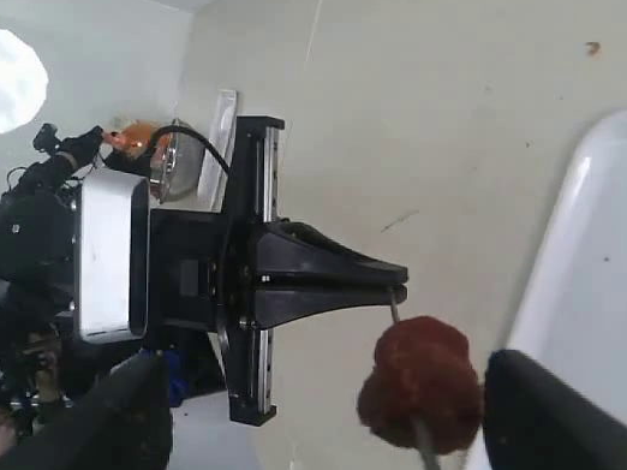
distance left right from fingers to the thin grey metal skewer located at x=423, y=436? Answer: 18 mm right
